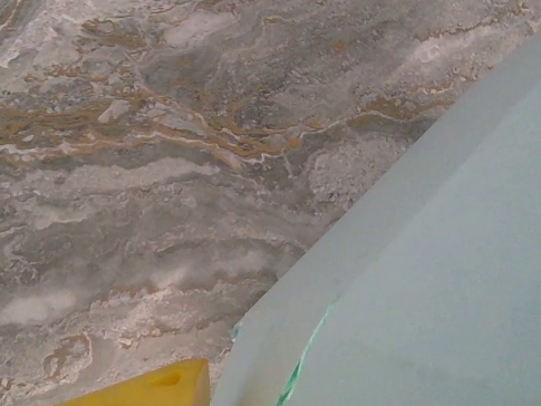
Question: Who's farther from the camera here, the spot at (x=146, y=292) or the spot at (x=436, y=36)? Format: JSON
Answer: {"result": "spot at (x=436, y=36)"}

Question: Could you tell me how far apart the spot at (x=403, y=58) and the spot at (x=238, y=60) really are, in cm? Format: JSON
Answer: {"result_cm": 9.1}

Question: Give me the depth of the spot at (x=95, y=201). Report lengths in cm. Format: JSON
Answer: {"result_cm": 19.7}

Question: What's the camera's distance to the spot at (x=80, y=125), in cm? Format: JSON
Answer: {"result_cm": 20.5}

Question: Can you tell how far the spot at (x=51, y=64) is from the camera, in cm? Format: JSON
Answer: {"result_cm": 21.1}

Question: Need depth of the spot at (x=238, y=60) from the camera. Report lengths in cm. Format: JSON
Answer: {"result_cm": 22.9}

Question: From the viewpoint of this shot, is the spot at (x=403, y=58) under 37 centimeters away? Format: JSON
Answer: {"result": true}

